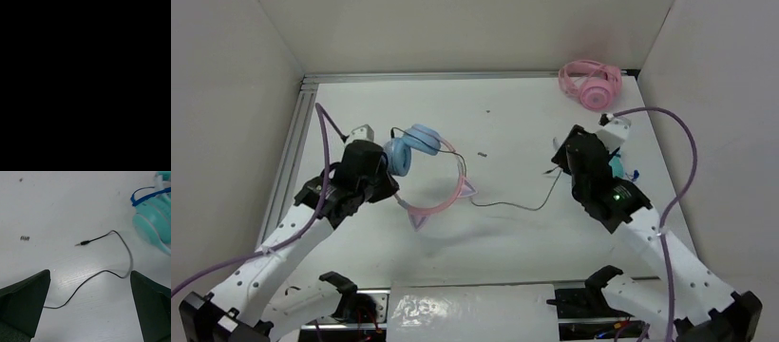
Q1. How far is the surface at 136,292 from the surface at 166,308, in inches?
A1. 2.2 inches

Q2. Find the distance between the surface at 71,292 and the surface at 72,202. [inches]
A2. 8.5 inches

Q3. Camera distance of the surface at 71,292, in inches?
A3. 12.7 inches

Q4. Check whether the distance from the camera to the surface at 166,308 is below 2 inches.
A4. no

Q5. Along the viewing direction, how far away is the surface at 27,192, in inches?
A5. 15.2 inches

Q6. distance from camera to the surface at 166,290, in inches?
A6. 3.5 inches

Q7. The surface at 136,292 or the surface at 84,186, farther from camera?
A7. the surface at 84,186

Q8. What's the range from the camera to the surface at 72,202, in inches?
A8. 13.5 inches

